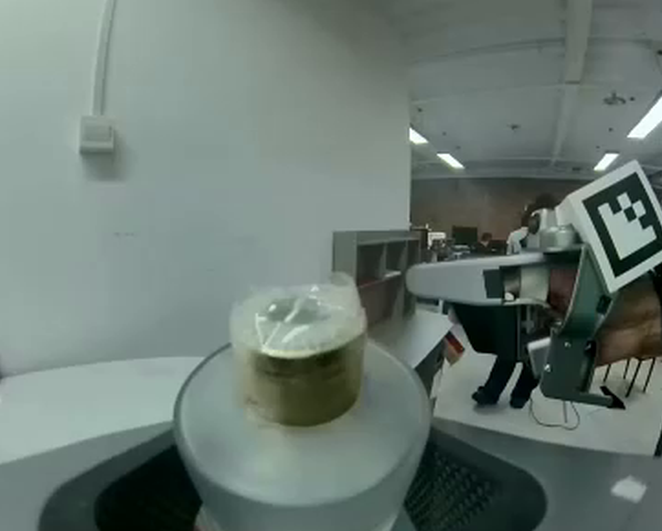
In this image, which is closer: pixel [324, 253] or pixel [439, 105]? Answer: pixel [324, 253]
In this image, which is closer: pixel [481, 125] or pixel [207, 191]? Answer: pixel [207, 191]
In this image, which is closer: pixel [434, 70] or pixel [386, 48]? Answer: pixel [386, 48]
Need depth of pixel [191, 211] from the camera. Answer: 0.79 m
what's the real distance pixel [481, 125] to pixel [207, 191] Answer: 4.49 m
Find the distance between pixel [386, 48] and pixel [191, 211]. Answer: 1.87 m
Quick check: how far is pixel [324, 253] from pixel [434, 70]? Answer: 2.51 m
